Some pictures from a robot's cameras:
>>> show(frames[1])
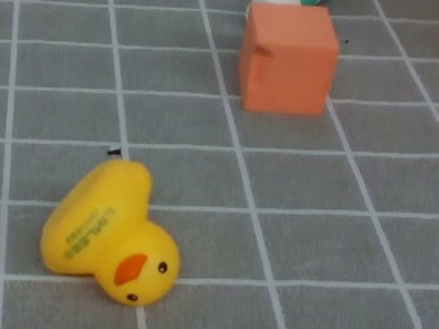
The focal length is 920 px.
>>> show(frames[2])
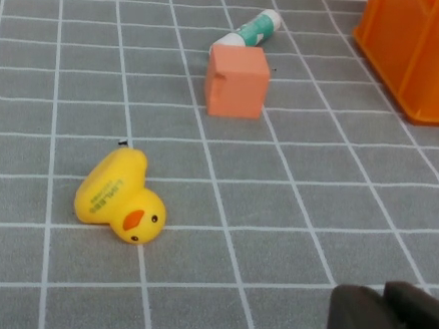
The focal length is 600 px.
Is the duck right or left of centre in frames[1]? Left
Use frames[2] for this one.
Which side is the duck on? Left
